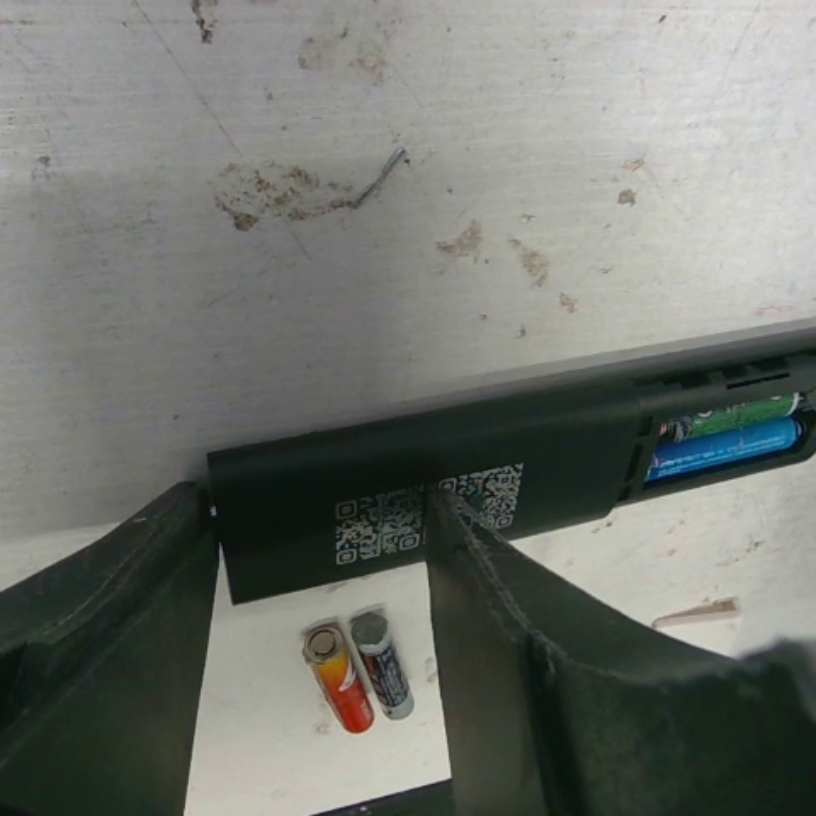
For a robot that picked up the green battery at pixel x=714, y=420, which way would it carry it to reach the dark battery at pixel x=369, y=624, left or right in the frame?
Left.
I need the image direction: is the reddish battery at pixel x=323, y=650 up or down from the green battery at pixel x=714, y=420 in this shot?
Down.
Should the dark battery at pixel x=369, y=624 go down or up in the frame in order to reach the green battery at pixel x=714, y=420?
Up.
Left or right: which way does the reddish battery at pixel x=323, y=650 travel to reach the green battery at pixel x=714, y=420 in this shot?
Right.
